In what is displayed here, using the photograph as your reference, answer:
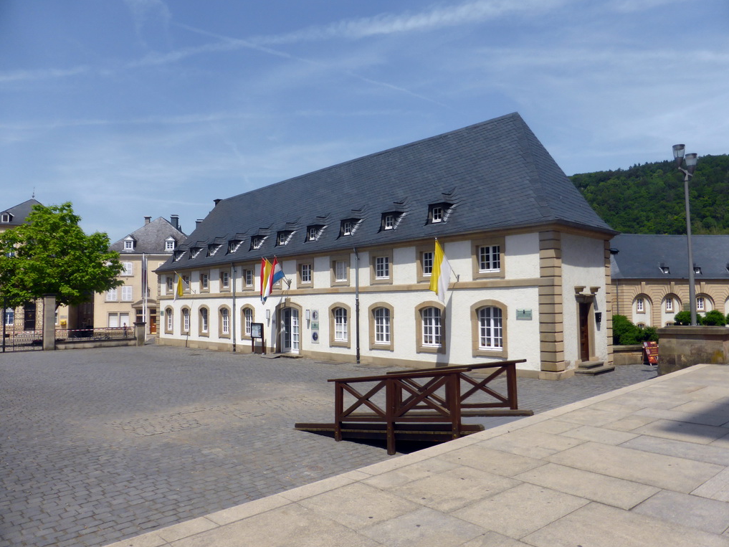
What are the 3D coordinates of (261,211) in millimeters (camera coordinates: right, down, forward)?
(-6822, -4128, 35448)

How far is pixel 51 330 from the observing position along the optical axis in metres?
35.6

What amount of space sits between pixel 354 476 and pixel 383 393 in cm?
832

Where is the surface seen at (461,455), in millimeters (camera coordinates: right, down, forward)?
(1295, 2418, 7120)

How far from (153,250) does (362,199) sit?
39.5 m

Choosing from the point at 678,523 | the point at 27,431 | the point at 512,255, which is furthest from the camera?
the point at 512,255

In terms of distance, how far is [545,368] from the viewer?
1791 cm

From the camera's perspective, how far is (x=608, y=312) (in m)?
21.2

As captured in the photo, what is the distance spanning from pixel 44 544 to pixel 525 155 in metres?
19.8

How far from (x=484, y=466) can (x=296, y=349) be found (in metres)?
22.5

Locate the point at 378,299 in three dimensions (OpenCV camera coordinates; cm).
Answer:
(60, 112, 2344)

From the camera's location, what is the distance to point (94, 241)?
4392 cm

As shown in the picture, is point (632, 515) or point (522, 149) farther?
point (522, 149)

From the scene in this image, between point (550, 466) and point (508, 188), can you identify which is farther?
point (508, 188)

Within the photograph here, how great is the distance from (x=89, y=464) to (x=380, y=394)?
298 inches

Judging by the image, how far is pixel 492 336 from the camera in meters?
19.6

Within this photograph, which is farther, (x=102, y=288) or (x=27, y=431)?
(x=102, y=288)

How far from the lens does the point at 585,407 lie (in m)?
10.1

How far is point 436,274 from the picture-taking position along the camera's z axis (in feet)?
65.9

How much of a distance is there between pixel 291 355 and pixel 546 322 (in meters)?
13.9

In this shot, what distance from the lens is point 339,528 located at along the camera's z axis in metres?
4.89

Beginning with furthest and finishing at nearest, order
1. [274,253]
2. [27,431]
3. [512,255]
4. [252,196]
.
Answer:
[252,196]
[274,253]
[512,255]
[27,431]

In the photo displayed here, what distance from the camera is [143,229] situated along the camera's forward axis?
60.6m
